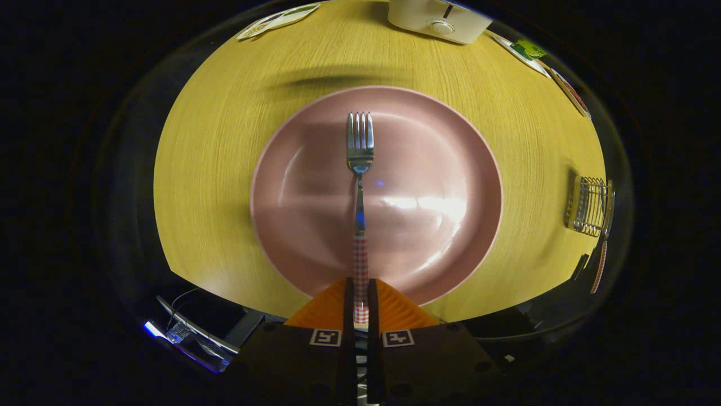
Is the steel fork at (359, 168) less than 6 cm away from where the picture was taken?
No.

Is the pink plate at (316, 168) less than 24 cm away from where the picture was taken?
Yes.

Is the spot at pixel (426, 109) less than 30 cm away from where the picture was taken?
Yes.

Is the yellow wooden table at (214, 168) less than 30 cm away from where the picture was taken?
Yes.

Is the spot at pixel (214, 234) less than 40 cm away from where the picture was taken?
Yes.

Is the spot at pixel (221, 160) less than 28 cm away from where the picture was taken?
Yes.

